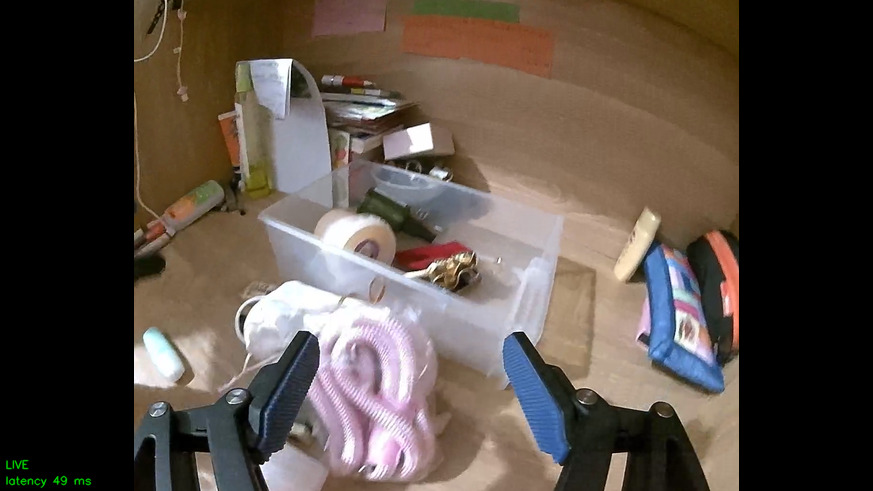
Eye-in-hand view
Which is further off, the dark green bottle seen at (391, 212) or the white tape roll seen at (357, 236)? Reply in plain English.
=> I'd go with the dark green bottle.
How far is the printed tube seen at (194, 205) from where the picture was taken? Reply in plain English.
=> It's about 13.0 inches away.
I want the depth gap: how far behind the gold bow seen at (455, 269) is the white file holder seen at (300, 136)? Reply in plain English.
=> My estimate is 3.4 inches.
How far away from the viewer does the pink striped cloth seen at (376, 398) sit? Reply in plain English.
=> Somewhere near 5.7 inches.
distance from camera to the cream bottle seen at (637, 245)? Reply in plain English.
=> It's 12.1 inches away.
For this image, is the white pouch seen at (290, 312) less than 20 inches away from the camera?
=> yes
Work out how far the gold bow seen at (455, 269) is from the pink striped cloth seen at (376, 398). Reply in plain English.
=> 5.8 inches or so.
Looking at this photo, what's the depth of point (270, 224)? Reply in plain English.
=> Around 9.2 inches.
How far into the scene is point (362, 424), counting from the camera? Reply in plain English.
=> Roughly 5.6 inches.
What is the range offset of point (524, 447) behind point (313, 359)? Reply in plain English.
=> Point (524, 447) is farther by 3.1 inches.
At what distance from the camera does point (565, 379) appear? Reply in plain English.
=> 3.1 inches, roughly.
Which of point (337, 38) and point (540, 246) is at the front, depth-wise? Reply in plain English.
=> Point (540, 246) is nearer.
